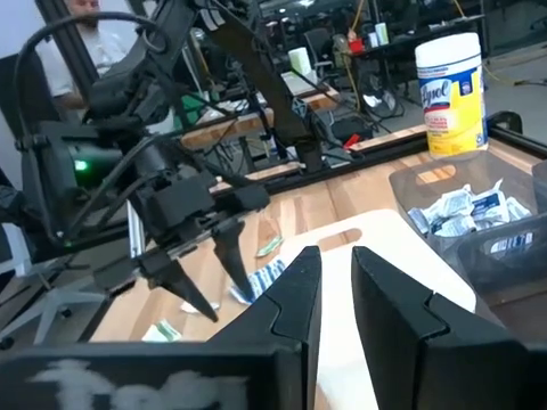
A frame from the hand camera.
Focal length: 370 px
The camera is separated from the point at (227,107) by two hundred three centimetres.
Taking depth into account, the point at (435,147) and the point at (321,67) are three hundred ninety-three centimetres apart.
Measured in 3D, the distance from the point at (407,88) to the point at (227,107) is three hundred nine centimetres.
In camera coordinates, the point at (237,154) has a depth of three hundred two centimetres.
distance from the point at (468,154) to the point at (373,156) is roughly twenty-nine centimetres
